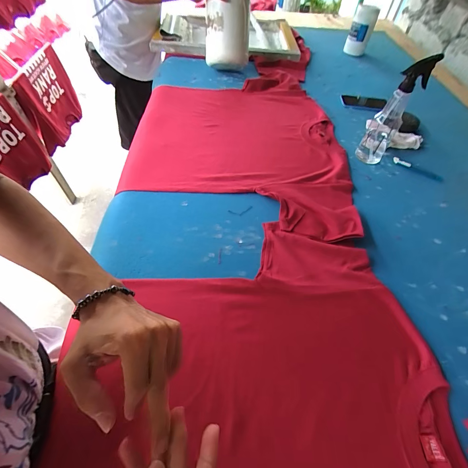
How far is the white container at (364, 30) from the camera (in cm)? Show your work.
Opposite edges: (370, 5), (351, 56)
Actual span ≈ 24.2 cm
Span in the image = √((370 - 351)² + (56 - 5)²) = 54 px
Focal length ≈ 260 px
Distance = focal length · actual span / span in the image = 260 · 24.2 / 54 = 116.5 cm
